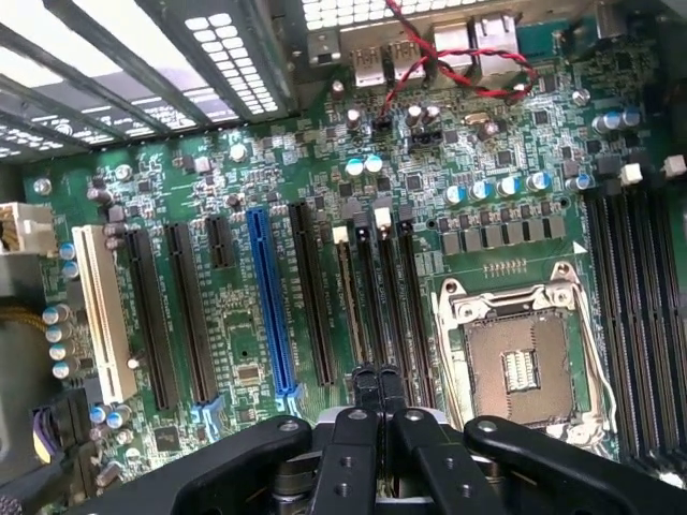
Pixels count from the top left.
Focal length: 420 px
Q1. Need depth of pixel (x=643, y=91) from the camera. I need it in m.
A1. Roughly 0.205 m.

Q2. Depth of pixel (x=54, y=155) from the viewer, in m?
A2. Estimated at 0.206 m.

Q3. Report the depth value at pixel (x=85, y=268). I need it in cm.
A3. Depth: 19.7 cm.

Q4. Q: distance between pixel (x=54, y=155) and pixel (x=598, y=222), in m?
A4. I'd say 0.268 m.

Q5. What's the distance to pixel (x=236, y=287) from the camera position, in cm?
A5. Approximately 21.2 cm.

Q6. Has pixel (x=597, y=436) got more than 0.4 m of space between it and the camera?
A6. no

